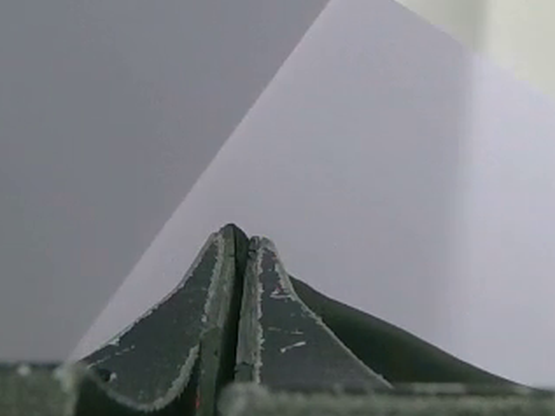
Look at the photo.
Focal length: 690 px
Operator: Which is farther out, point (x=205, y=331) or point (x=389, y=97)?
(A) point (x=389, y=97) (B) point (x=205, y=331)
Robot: A
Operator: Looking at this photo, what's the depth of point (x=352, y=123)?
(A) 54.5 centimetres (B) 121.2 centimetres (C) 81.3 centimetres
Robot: C
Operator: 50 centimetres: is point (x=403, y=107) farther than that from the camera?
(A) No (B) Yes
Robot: B
